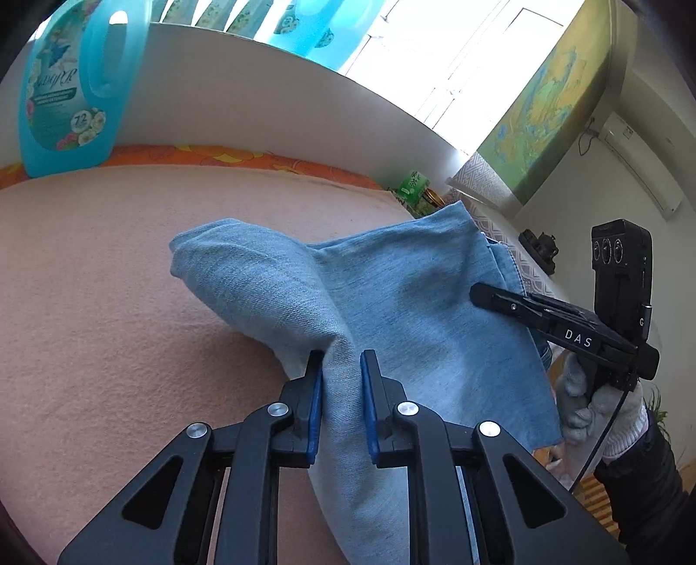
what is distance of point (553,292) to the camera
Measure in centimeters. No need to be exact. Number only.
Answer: 74
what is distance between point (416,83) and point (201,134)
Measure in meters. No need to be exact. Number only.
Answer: 1.64
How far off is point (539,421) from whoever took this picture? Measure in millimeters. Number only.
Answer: 149
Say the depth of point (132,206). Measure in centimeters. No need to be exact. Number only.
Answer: 19
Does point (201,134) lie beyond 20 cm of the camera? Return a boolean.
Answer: True
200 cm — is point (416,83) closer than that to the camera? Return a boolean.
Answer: True
